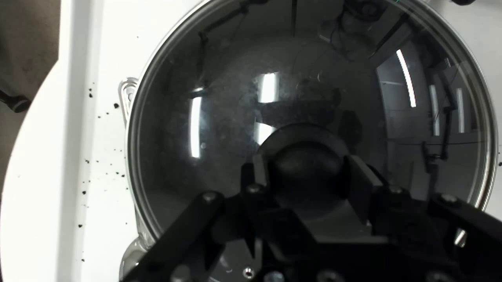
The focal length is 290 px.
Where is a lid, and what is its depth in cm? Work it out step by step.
Location: (356, 67)
Edge pixels: (129, 123), (486, 91)
Span in pixels = sqrt((486 - 129)^2 + (123 - 91)^2) = 358 px
Real span ≈ 24.9 cm
Depth = focal length * real span / span in pixels = 290 * 24.9 / 358 = 20.2 cm
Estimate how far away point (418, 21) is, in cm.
19.2
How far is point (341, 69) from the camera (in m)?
0.206
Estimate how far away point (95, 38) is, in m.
0.327
